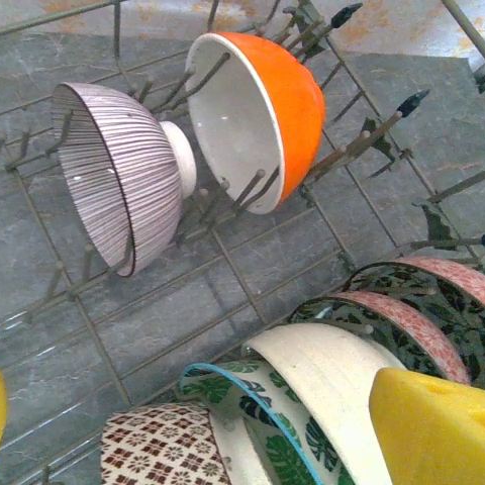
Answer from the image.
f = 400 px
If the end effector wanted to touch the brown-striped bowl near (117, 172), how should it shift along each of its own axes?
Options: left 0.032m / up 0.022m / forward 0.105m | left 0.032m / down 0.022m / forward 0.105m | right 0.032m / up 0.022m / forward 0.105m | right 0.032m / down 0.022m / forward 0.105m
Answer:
left 0.032m / up 0.022m / forward 0.105m
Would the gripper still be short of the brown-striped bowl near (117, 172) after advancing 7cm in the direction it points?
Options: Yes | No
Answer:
Yes
